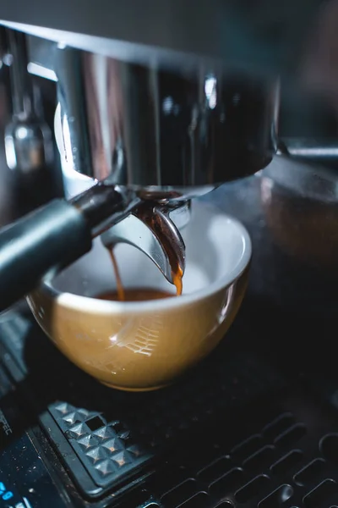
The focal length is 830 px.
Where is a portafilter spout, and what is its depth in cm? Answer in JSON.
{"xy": [154, 235], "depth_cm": 31.4}
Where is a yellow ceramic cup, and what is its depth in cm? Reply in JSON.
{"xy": [148, 323], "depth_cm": 32.1}
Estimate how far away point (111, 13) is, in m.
0.258
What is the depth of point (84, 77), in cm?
27.3
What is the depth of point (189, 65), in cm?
25.9
